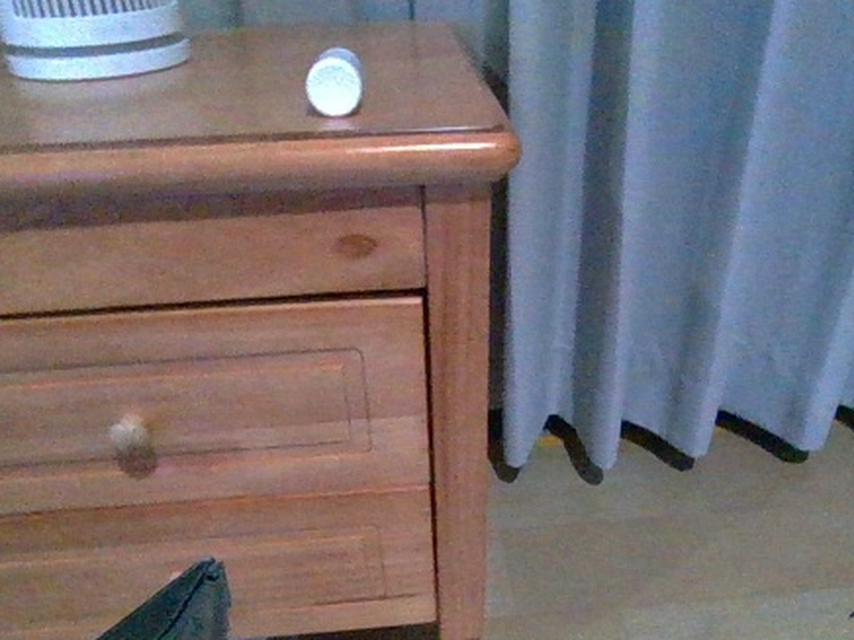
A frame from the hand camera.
Q1. I need to point straight at the bottle near (333, 83). How much left/right, how much up/down? Answer in a sentence.
A1. To point right at the bottle near (333, 83), I need to shift 8.9 centimetres to the left and 1.3 centimetres up.

Q2. What's the remaining forward stroke to the bottle near (333, 83)? Answer in a sentence.
A2. Along where the gripper points, the separation between its tips and the bottle near (333, 83) is 39.1 centimetres.

